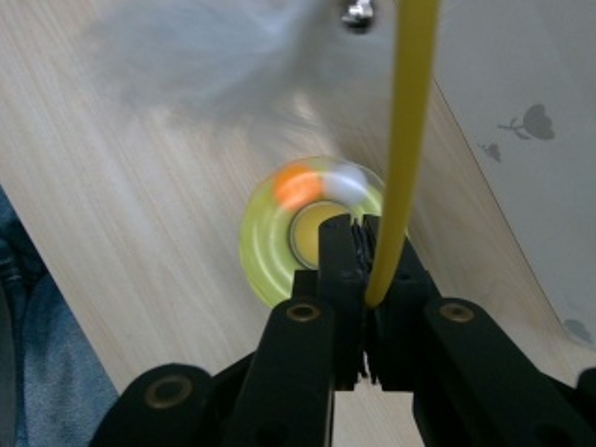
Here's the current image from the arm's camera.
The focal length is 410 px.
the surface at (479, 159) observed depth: 259 mm
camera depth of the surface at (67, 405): 289 mm
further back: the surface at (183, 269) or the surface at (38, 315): the surface at (38, 315)
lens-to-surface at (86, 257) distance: 272 mm
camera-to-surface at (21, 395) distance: 288 mm
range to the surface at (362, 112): 270 mm
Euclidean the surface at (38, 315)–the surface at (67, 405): 81 mm
